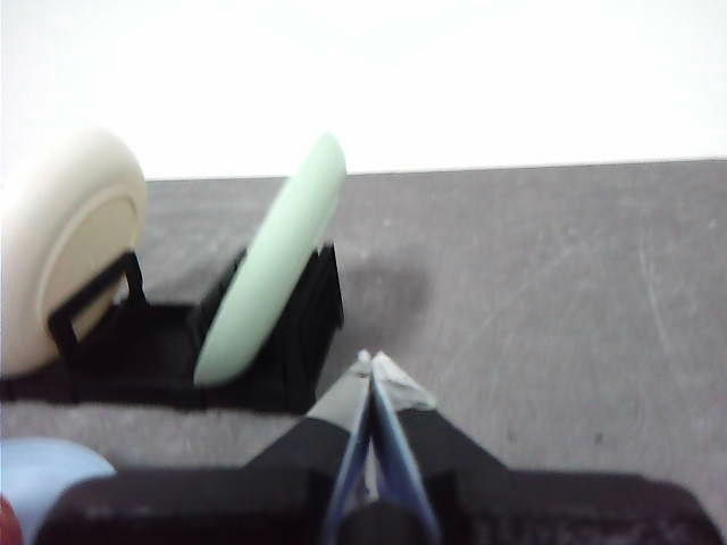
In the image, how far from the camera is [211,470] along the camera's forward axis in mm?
58

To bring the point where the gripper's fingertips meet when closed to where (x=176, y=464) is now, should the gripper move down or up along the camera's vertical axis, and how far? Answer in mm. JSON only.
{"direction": "down", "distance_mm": 97}

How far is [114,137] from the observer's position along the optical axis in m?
0.371

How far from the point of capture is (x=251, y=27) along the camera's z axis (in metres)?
0.717

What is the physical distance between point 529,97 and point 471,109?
0.079 m

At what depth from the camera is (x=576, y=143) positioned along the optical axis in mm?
731

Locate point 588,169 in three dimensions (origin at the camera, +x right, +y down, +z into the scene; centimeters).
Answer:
(30.3, -14.2, 72.2)

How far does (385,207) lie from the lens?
0.664 meters

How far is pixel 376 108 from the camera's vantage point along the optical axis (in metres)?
0.748

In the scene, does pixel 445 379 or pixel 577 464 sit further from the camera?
pixel 445 379

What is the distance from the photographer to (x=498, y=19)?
0.669 meters

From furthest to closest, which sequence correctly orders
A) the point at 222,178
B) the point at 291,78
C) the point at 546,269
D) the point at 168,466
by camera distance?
1. the point at 222,178
2. the point at 291,78
3. the point at 546,269
4. the point at 168,466

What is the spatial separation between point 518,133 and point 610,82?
131 mm

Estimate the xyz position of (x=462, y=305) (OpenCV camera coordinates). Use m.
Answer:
(0.080, 0.031, 0.454)

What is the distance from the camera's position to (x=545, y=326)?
16.47 inches

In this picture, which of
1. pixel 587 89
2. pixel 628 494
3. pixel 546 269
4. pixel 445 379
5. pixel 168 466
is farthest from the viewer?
pixel 587 89

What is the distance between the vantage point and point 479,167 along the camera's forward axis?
2.521 feet

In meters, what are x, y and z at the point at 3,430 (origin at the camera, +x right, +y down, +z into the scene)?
(-0.261, 0.113, 0.362)

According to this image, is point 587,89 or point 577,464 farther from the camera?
point 587,89

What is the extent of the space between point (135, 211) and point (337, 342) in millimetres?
196

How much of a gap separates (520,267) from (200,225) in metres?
0.405

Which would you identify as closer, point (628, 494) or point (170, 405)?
point (628, 494)

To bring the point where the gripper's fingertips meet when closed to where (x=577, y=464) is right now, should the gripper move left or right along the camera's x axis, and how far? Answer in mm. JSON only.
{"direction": "right", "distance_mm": 120}

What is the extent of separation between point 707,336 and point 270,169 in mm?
635

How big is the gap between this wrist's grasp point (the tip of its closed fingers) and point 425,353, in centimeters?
27.4

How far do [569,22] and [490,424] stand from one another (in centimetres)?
55.7

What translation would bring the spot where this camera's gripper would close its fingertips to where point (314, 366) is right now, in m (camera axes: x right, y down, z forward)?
(-0.042, 0.043, 0.235)
